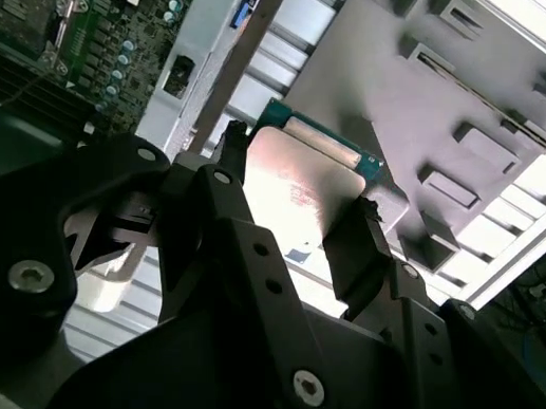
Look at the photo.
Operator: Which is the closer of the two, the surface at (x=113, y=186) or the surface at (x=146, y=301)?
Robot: The surface at (x=113, y=186) and the surface at (x=146, y=301) differ in depth, and the closer of them is the surface at (x=113, y=186).
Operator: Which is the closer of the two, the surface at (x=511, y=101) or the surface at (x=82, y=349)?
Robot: Of the two, the surface at (x=511, y=101) and the surface at (x=82, y=349), the one nearest the camera is the surface at (x=511, y=101).
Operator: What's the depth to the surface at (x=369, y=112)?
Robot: From where the picture was taken, the surface at (x=369, y=112) is about 0.365 m away.
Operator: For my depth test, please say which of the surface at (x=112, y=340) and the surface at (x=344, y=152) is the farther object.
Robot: Of the surface at (x=112, y=340) and the surface at (x=344, y=152), the camera is farther from the surface at (x=112, y=340).
